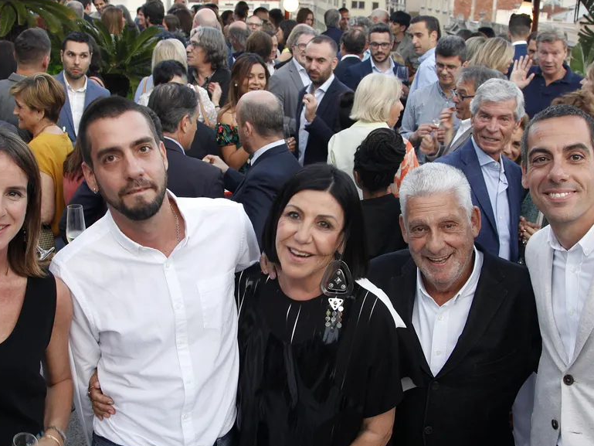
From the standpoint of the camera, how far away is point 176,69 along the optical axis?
5.90m

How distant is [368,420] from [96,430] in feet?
2.92

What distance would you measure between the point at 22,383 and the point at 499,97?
2.93 meters

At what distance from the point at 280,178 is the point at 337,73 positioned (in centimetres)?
488

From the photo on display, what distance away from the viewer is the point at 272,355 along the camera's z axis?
7.48 ft

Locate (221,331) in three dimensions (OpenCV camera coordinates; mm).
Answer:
(-246, 353, 2388)

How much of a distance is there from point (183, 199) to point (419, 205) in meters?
0.81

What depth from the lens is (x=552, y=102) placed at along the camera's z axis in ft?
20.9

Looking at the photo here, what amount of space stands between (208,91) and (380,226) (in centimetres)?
396

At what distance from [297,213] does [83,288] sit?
0.72m

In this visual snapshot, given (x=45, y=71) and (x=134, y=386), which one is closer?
(x=134, y=386)

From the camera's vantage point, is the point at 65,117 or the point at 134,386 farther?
the point at 65,117

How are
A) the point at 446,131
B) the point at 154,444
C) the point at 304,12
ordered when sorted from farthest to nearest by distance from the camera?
the point at 304,12
the point at 446,131
the point at 154,444

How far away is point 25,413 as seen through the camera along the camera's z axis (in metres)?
2.18

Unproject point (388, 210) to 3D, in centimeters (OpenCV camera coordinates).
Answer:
(46, -6, 373)

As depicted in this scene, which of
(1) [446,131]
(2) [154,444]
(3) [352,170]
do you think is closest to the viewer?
(2) [154,444]

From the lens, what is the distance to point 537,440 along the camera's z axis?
2510 millimetres

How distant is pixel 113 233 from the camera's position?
7.75ft

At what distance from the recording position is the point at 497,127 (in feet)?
13.2

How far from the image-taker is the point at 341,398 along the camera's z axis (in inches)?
88.1

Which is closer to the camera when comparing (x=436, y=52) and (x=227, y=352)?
(x=227, y=352)

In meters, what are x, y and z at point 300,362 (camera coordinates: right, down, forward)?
(0.01, 0.42, 2.23)

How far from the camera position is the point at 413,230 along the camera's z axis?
2.49 m
